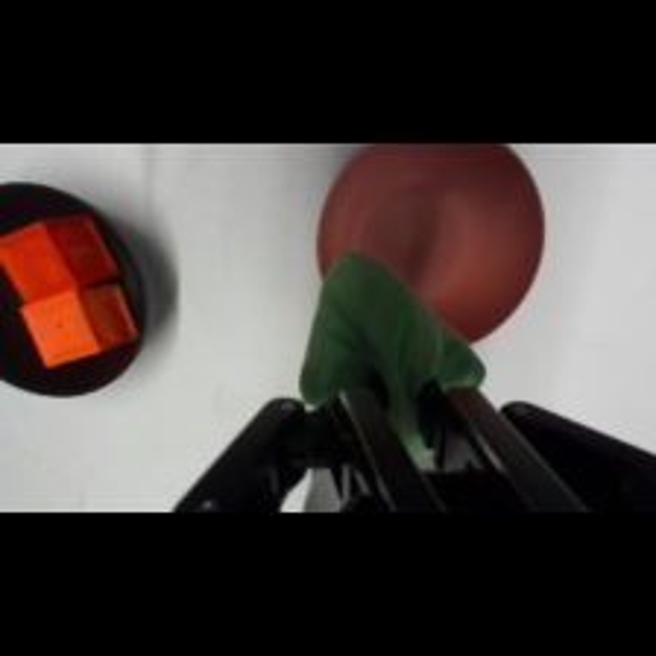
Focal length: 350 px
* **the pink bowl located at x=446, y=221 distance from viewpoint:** 32.0 cm
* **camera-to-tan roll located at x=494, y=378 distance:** tan roll not visible
